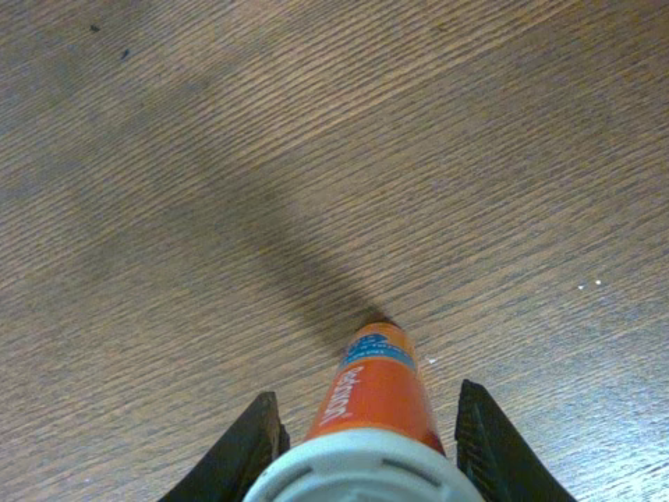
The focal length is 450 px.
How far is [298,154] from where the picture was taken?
19.6cm

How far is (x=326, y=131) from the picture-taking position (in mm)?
194

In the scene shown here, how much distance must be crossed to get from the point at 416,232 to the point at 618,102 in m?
0.096

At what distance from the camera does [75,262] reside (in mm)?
208

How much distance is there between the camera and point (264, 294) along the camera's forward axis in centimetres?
19.5

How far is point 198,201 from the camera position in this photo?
201mm

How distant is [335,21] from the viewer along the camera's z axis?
195mm

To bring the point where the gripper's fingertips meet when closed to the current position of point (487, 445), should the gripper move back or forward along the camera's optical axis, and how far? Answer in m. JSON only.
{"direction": "back", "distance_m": 0.027}

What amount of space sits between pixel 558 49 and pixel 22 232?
0.250 metres

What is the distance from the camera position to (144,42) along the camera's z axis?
0.208m

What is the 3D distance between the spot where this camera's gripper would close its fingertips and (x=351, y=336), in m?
0.094

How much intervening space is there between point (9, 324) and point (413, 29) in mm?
226

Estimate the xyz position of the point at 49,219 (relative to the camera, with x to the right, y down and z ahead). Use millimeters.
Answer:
(-132, -14, 211)

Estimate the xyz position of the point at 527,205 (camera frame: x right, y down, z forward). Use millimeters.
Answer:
(78, -18, 181)

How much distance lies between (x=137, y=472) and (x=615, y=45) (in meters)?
0.271

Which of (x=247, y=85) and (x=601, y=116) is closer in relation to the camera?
(x=601, y=116)

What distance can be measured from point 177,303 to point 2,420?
0.101 meters

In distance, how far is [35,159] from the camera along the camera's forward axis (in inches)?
8.39

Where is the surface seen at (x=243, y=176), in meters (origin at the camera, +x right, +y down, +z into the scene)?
(-0.040, -0.033, 0.199)

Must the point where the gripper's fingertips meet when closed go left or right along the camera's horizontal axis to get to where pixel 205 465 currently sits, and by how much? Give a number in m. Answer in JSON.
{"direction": "left", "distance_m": 0.020}

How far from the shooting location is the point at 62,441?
0.674 feet

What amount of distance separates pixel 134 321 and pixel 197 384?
0.040 meters

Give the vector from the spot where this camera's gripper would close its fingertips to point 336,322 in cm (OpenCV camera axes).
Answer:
(-0.1, -0.4, 9.5)

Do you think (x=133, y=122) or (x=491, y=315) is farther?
(x=133, y=122)

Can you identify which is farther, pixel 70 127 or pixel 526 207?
pixel 70 127
